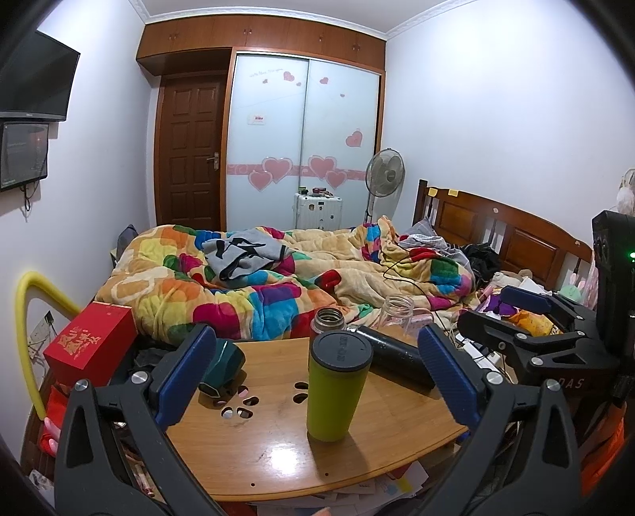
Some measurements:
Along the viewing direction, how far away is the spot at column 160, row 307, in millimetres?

554 millimetres

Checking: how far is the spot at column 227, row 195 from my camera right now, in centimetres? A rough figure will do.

211 centimetres

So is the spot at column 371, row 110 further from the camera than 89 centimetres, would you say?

Yes

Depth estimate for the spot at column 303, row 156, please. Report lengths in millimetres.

2163 millimetres

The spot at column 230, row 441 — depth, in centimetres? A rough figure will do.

26 centimetres

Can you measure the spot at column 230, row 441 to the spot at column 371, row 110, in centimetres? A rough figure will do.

267 centimetres

